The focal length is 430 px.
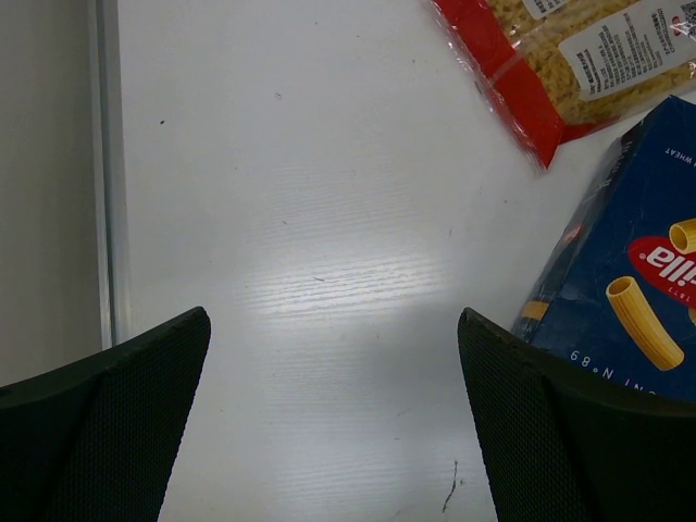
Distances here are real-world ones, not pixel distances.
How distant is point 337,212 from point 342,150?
54 millimetres

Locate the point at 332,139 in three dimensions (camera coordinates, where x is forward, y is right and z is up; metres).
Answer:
(0.370, -0.014, 0.108)

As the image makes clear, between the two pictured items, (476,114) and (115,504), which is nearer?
(115,504)

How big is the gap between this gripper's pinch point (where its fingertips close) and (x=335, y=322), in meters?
0.21

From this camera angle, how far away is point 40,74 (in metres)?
0.41

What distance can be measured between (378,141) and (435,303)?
14.4 cm

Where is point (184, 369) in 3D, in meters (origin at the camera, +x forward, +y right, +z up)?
(0.126, -0.049, -0.031)

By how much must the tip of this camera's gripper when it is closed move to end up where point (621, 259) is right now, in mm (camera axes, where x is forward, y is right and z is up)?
(113, 175, 20)

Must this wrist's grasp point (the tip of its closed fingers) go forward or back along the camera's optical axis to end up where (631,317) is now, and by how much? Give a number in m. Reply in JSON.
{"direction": "forward", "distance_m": 0.109}

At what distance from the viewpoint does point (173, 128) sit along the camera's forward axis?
393 mm

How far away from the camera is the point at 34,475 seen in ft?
0.22

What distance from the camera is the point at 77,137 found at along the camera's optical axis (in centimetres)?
43.2

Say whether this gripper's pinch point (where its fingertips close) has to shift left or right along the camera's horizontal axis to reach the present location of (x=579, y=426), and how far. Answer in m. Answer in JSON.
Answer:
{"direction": "right", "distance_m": 0.044}

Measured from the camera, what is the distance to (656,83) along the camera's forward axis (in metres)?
0.31

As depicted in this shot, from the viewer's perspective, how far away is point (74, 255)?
1.363ft

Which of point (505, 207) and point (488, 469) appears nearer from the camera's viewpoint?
point (488, 469)

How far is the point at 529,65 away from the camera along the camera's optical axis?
1.044 ft

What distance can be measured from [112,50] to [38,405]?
457 mm

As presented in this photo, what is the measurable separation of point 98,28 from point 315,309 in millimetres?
363

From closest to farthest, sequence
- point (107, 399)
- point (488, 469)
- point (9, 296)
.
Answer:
point (107, 399) → point (488, 469) → point (9, 296)

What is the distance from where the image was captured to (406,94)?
364 millimetres

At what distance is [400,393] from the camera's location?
342 mm

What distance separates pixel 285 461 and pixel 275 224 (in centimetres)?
19.8

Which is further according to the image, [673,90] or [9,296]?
[9,296]

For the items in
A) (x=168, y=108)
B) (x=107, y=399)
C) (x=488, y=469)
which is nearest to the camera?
(x=107, y=399)

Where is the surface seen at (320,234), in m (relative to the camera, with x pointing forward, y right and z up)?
(0.364, -0.024, 0.026)

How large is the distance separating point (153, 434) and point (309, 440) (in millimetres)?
263
